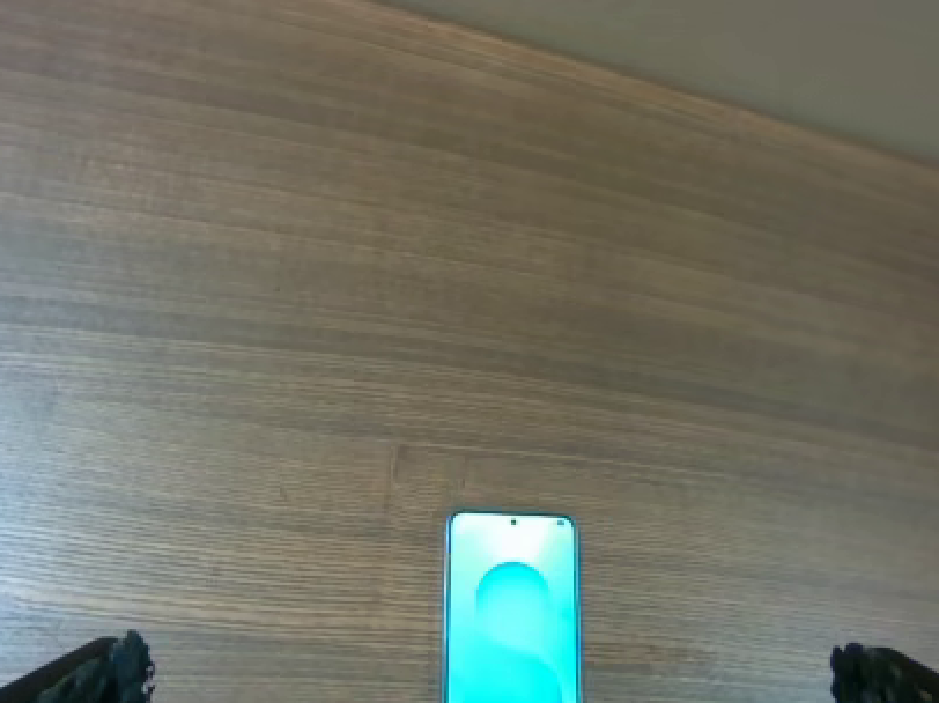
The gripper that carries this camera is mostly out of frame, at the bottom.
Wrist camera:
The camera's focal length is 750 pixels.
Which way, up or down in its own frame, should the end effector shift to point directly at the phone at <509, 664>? Go down.
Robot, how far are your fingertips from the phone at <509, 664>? Close to 0.290m.
